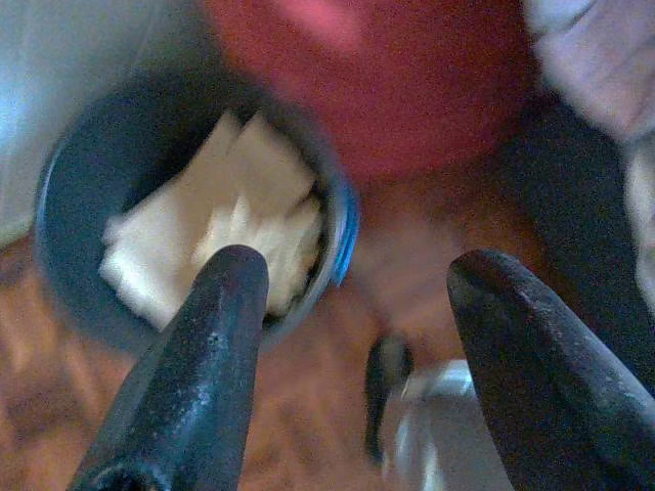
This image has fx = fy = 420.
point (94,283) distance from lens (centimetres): 44.0
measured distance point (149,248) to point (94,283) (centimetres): 7.6
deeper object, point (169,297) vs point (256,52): point (169,297)
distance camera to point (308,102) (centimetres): 42.6
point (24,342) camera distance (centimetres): 64.8
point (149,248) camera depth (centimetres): 49.5
